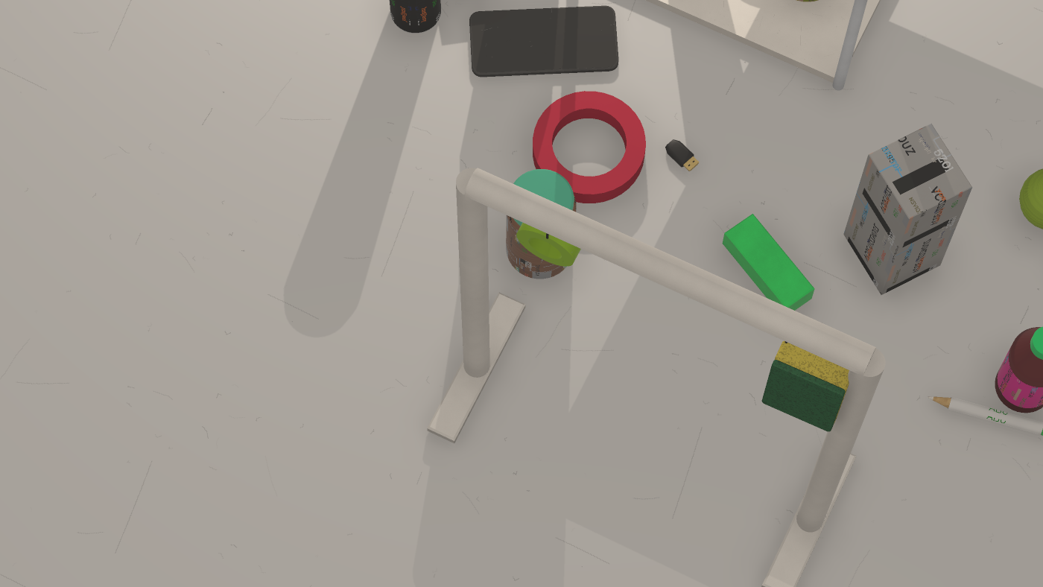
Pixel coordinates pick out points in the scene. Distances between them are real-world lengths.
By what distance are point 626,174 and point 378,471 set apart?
396 mm

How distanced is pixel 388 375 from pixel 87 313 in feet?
1.017

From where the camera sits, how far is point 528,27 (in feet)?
9.190

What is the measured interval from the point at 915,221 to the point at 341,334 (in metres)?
0.583

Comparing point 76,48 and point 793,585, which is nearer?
point 793,585

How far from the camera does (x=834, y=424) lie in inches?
91.25

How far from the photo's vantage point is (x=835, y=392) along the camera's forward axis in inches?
87.11

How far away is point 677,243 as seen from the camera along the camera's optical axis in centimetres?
272.4

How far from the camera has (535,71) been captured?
2.784m

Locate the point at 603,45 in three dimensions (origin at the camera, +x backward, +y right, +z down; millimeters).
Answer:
(-2794, 86, -258)

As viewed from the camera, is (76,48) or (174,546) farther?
(76,48)

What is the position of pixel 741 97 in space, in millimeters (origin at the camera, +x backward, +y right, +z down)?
(-2783, 228, -203)

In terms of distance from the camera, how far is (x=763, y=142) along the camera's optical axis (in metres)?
2.764

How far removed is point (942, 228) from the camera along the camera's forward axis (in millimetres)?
2602

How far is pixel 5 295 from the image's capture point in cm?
269.9

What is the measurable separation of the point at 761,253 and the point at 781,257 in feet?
0.067
